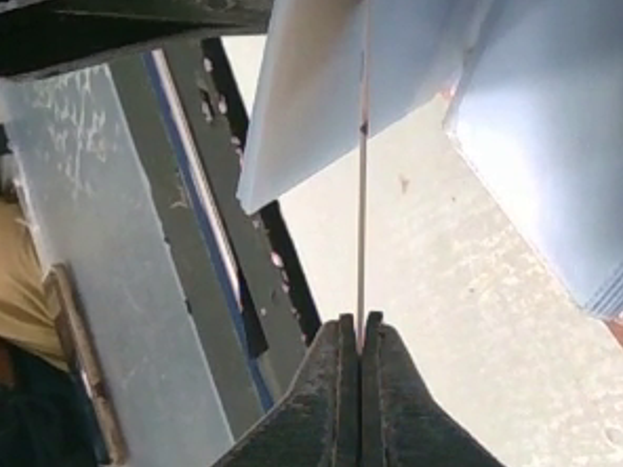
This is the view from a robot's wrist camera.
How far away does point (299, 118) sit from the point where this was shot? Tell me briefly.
Depth: 16.4 cm.
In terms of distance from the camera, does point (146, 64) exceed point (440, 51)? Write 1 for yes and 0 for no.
1
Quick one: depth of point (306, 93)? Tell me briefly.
Depth: 16.0 cm.
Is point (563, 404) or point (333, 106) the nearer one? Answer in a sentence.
Point (333, 106) is nearer.
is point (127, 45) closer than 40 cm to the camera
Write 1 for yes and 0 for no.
1
